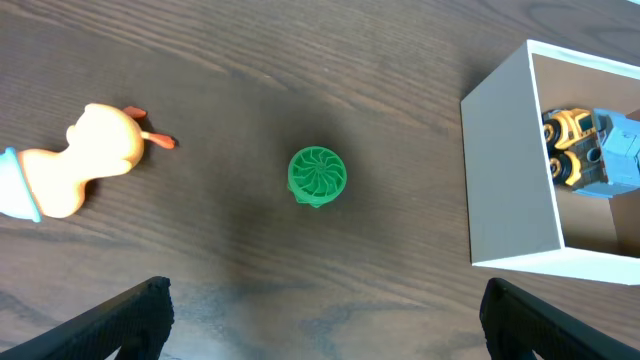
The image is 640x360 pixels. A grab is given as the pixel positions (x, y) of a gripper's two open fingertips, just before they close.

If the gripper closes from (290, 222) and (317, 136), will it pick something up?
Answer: Yes

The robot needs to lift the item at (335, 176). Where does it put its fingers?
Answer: [[279, 161], [348, 199]]

